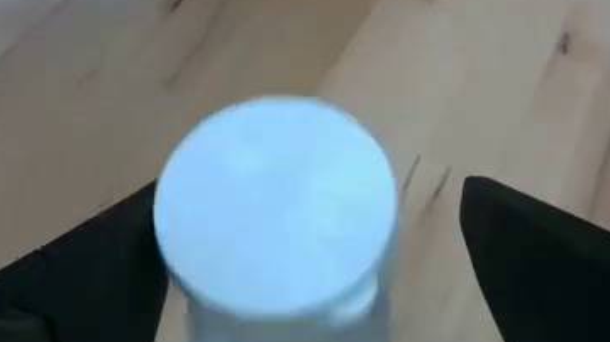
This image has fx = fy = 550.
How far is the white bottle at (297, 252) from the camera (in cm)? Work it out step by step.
Real span ≈ 3.3 cm
Edge pixels: (163, 252), (390, 252)
Apparent span = 390 − 163 = 227 px
Distance from the camera = focal length × real span ÷ apparent span = 550 × 3.3 ÷ 227 = 8.0 cm
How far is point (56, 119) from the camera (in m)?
0.21
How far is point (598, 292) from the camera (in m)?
0.07
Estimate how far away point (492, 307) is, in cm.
9.5
